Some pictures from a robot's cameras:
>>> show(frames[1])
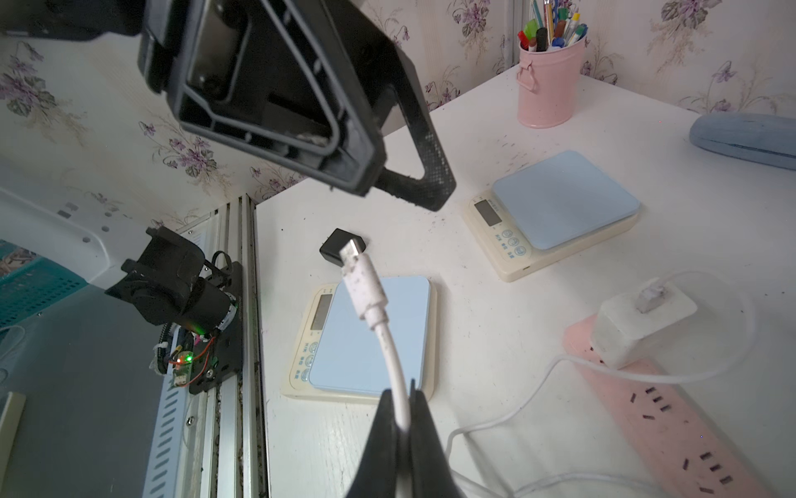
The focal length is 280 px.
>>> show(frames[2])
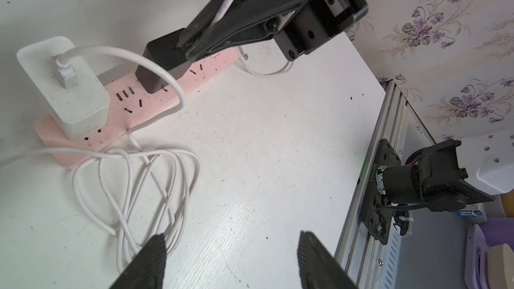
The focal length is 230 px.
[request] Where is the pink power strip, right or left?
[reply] Left.
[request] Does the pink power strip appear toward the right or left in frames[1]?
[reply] Right.
